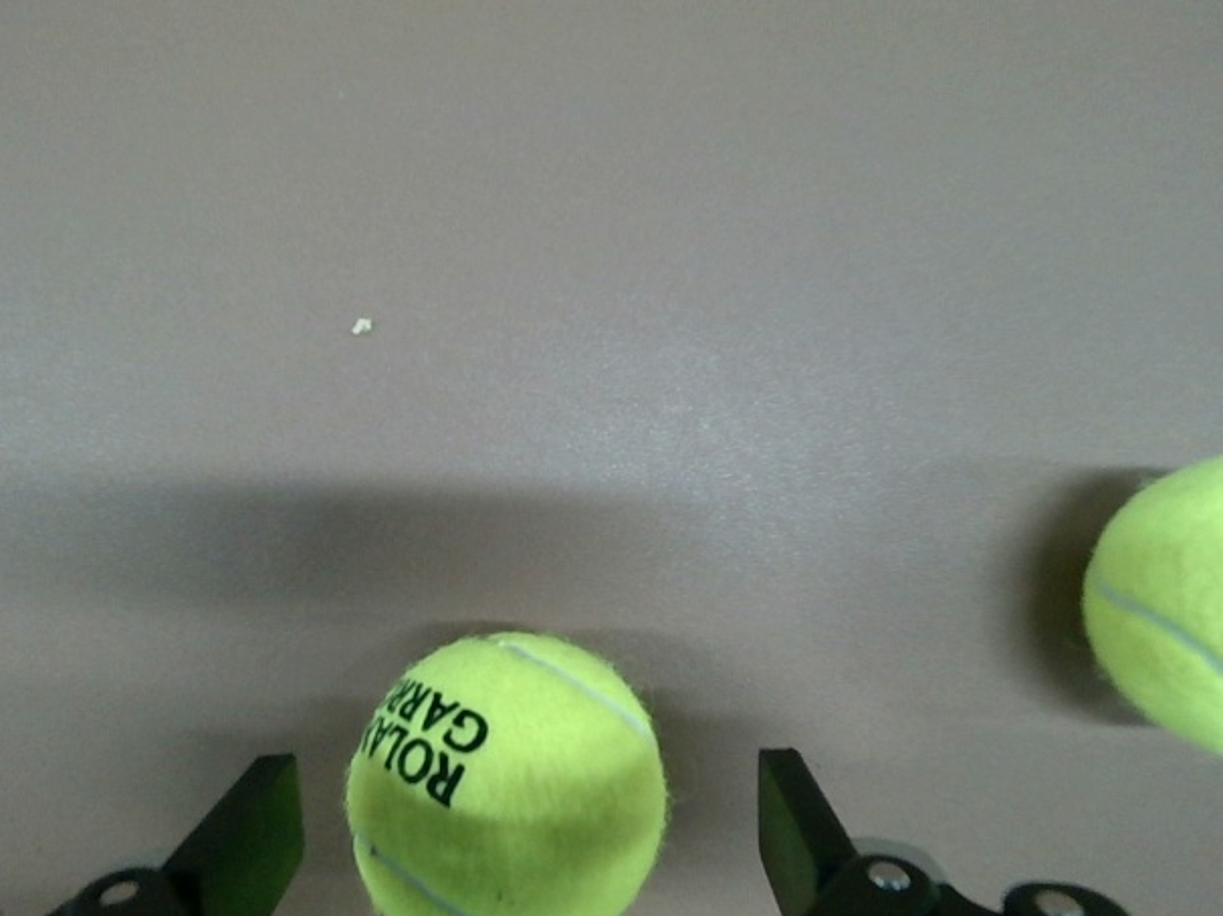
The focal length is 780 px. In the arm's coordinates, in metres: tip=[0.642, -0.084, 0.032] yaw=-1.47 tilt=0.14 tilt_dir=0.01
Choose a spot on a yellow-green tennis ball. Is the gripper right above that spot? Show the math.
Yellow-green tennis ball: at (507, 799)
Going straight down, the gripper lands at: (530, 771)
Gap right in the picture ~ -0.003 m
Gap up in the picture ~ 0.003 m
Picture right, in the arm's axes = (cos(yaw), sin(yaw)) = (cos(-1.47), sin(-1.47)) = (0.101, -0.995)
Picture up, in the arm's axes = (-sin(yaw), cos(yaw)) = (0.995, 0.101)
Move = gap right * picture right + gap up * picture up = -0.003 * (0.101, -0.995) + 0.003 * (0.995, 0.101) = (0.003, 0.003) m
New position = tip + move = (0.642, -0.084) + (0.003, 0.003) = (0.645, -0.081) m
Distance to move = sqrt(0.003**2 + 0.003**2) = 0.004 m
Lined up (within 0.02 m)? 0.004 < 0.02, so yes
